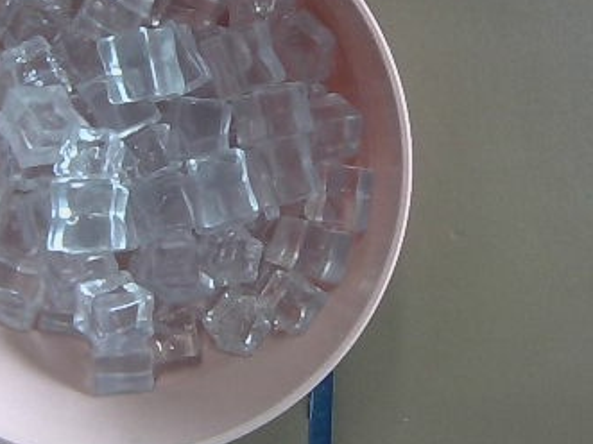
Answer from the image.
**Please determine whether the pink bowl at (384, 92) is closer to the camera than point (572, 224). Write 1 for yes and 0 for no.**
1

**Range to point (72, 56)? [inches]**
12.7 in

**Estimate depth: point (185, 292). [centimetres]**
33.1 cm

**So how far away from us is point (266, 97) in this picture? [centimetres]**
31.1 cm

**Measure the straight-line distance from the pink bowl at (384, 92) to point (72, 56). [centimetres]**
12.4 cm

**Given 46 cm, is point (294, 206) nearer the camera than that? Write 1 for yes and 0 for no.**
1

